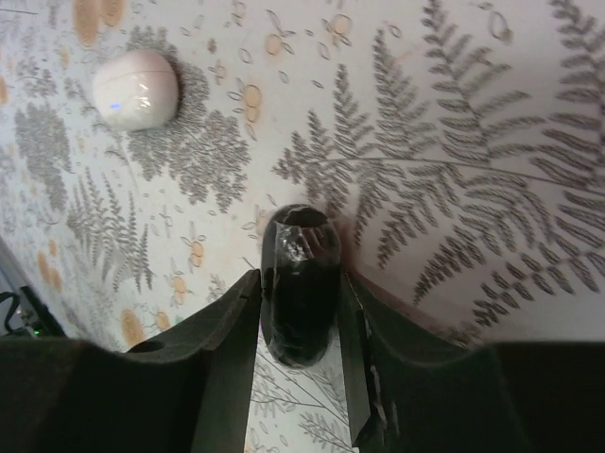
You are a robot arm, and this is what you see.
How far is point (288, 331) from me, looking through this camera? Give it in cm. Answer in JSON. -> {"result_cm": 13.5}
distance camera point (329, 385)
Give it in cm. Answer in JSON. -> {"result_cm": 17.0}
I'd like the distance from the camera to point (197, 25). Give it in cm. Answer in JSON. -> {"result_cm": 18.3}
